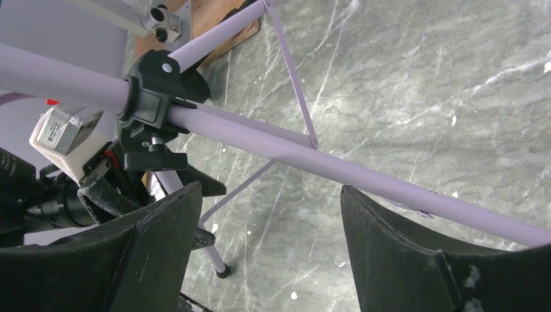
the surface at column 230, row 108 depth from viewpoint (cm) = 47
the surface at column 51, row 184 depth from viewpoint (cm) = 28
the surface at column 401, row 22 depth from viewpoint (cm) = 30
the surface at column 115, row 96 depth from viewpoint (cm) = 15
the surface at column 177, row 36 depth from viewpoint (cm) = 58
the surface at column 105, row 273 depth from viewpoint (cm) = 7
